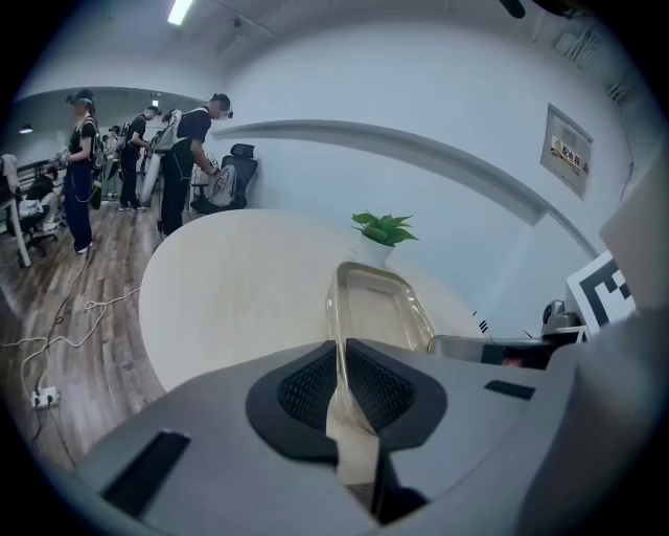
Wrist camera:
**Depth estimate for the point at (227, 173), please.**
1.44 m

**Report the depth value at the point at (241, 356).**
0.15 m

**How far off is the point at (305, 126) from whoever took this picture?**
1.31 m

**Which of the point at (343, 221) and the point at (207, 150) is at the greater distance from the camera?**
the point at (207, 150)

